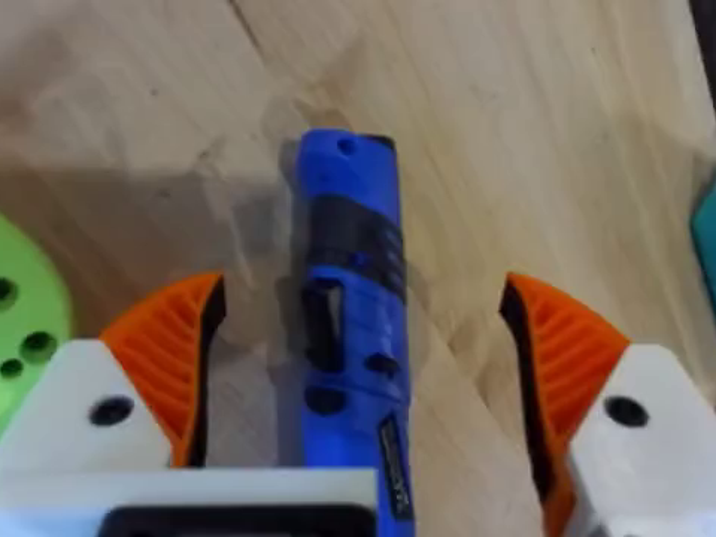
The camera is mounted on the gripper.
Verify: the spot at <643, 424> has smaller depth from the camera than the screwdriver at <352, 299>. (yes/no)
yes
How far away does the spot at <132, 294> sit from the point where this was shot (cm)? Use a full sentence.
In this image, the depth of the spot at <132, 294> is roughly 20 cm.
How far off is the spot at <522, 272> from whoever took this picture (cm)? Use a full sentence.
From the lens, the spot at <522, 272> is about 34 cm away.
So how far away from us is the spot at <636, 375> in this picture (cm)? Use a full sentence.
The spot at <636, 375> is at a depth of 14 cm.
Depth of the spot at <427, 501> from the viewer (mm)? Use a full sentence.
The z-distance from the camera to the spot at <427, 501> is 312 mm.
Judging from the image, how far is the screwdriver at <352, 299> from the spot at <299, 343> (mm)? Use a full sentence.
A straight line from the screwdriver at <352, 299> to the spot at <299, 343> would be 53 mm long.
